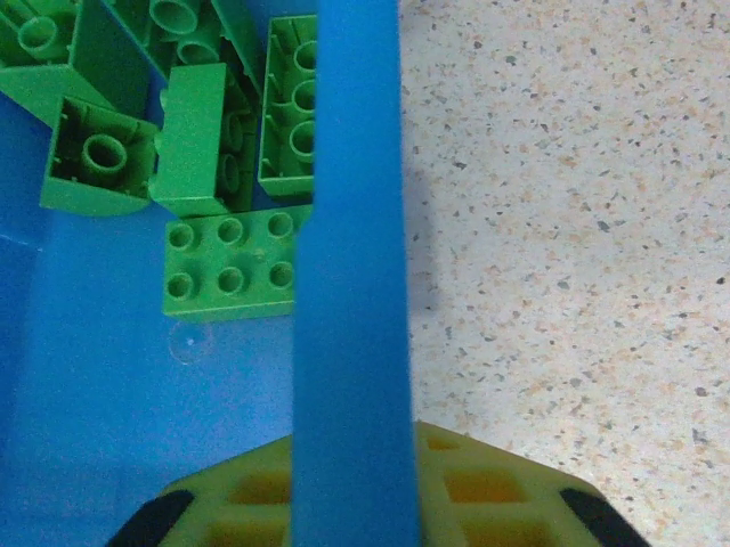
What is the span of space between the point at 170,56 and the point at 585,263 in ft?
0.516

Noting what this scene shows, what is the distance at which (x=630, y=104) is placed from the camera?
0.547 feet

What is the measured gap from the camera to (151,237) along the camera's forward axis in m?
0.164

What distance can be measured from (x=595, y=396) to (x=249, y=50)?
164mm

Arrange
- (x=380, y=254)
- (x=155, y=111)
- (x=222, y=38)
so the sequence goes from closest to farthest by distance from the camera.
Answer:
(x=380, y=254) < (x=222, y=38) < (x=155, y=111)

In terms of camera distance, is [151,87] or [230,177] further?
[151,87]

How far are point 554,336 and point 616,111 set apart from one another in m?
0.089

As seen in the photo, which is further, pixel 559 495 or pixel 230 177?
pixel 230 177

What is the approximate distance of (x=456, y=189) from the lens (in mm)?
171

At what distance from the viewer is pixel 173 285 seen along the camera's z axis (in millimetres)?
137

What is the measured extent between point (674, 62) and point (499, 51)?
0.065 metres

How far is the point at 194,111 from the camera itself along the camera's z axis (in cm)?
13.4

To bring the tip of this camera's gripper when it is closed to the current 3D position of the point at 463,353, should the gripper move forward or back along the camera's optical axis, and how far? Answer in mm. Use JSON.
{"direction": "forward", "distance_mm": 71}

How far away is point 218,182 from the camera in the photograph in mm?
137

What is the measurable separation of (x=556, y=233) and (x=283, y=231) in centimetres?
10.0

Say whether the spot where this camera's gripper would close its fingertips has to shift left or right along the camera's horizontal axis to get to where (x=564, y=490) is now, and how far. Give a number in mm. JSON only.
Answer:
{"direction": "right", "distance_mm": 26}

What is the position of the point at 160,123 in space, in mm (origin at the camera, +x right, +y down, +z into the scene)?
(-76, -57, 163)

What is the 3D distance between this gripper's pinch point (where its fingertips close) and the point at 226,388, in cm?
7.6

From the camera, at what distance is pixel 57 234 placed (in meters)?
0.167

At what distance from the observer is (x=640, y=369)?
0.157 metres

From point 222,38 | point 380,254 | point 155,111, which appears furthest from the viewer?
point 155,111

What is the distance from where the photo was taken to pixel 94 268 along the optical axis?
0.539ft

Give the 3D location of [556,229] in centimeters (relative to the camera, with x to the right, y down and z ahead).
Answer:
(7.0, -1.8, 16.5)

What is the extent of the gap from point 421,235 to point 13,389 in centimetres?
15.7

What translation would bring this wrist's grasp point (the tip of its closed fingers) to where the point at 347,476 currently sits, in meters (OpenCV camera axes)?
(-0.003, -0.014, -0.046)

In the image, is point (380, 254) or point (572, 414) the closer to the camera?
point (380, 254)

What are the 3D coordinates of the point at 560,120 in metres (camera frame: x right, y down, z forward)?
(0.074, -0.060, 0.169)
